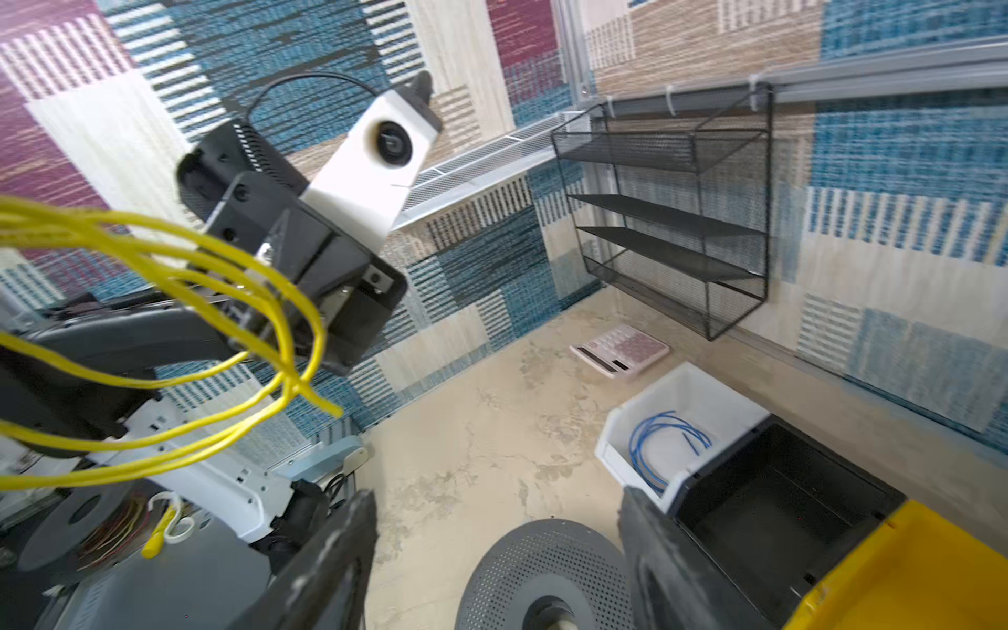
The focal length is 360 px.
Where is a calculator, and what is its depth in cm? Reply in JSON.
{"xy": [625, 350], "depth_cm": 66.6}
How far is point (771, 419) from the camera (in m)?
0.42
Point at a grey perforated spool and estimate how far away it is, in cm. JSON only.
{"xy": [554, 558], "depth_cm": 38.7}
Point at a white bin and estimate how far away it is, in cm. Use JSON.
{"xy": [688, 392], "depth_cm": 52.5}
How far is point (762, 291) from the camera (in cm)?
55.8
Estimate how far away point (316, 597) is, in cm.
6.5
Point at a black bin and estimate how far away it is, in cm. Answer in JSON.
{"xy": [778, 508], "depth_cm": 41.2}
